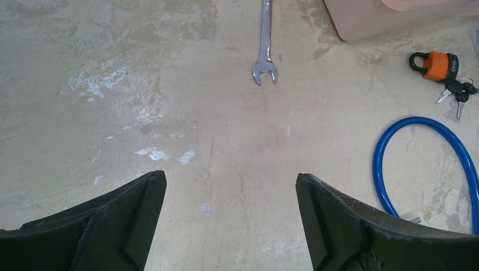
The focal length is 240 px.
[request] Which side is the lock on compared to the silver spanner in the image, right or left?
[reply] right
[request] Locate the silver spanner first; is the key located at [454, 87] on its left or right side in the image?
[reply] right
